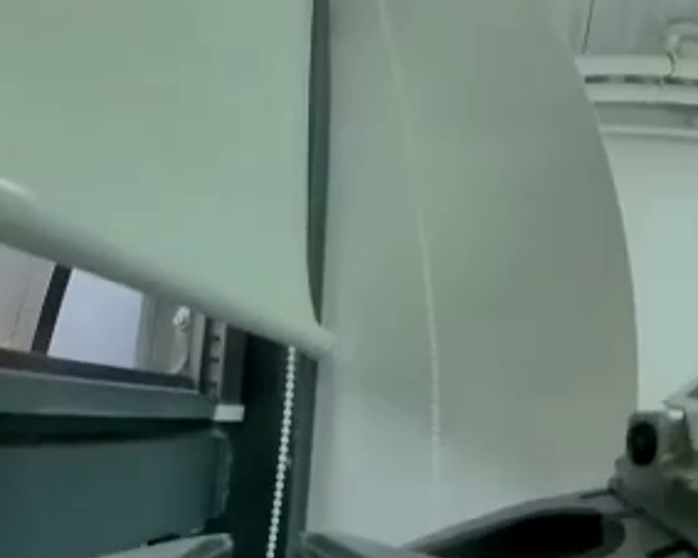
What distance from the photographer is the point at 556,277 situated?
24.9 cm

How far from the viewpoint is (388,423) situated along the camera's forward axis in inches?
9.80

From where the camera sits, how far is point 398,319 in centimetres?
27.1

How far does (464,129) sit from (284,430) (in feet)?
0.882

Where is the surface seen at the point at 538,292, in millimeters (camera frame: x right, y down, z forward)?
(128, 6, 249)

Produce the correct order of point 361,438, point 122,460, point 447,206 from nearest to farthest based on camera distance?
1. point 122,460
2. point 361,438
3. point 447,206

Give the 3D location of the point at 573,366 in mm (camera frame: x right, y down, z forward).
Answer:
(146, 50, 228)

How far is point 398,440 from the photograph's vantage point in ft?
0.797

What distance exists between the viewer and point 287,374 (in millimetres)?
244

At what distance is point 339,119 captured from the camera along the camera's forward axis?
0.343 metres

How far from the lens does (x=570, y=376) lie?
8.91 inches

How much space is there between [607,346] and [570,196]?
0.106m

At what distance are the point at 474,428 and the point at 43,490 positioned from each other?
9.88 inches

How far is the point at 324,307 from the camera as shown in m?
0.289

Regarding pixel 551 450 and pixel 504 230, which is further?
pixel 504 230

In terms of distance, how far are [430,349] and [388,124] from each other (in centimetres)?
19.4

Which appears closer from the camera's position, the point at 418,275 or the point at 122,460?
the point at 122,460

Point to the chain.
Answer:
(272, 544)
